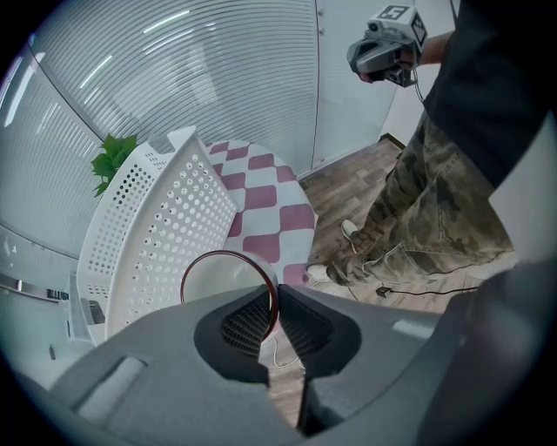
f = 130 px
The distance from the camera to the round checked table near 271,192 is 0.33m.
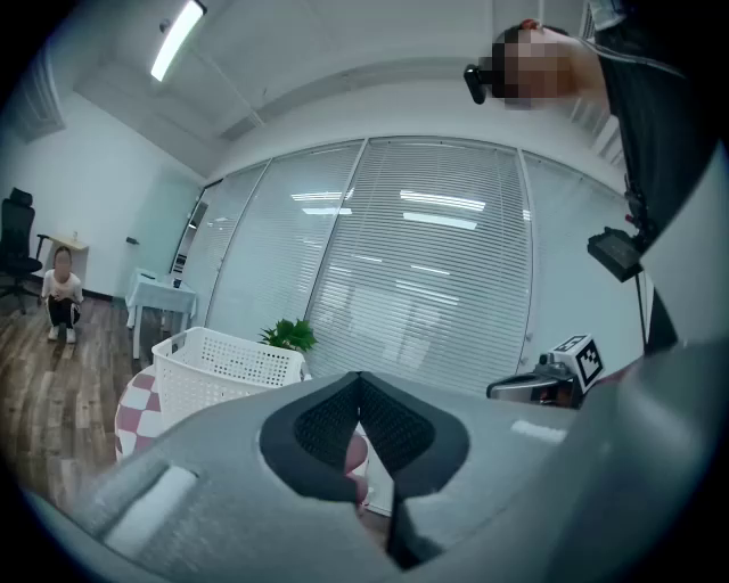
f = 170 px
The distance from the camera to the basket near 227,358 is 0.44m.
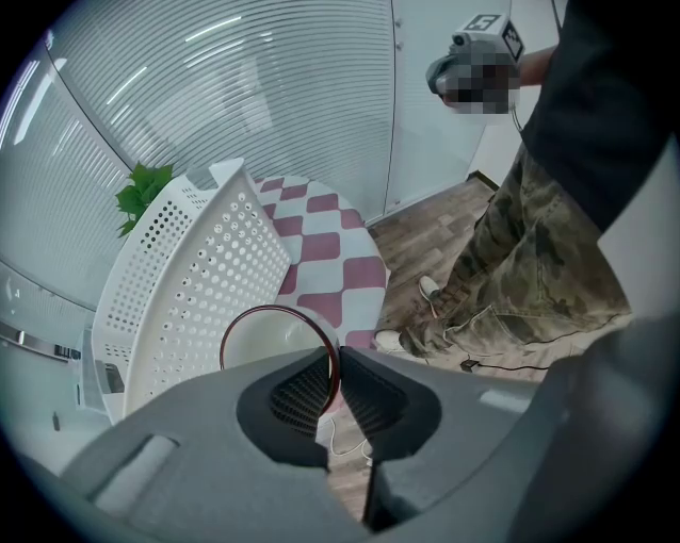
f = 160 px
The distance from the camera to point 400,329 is 0.87m.
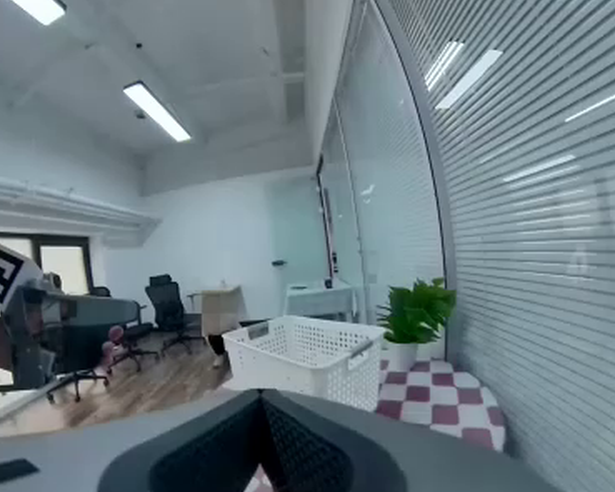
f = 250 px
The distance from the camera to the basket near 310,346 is 0.73m.
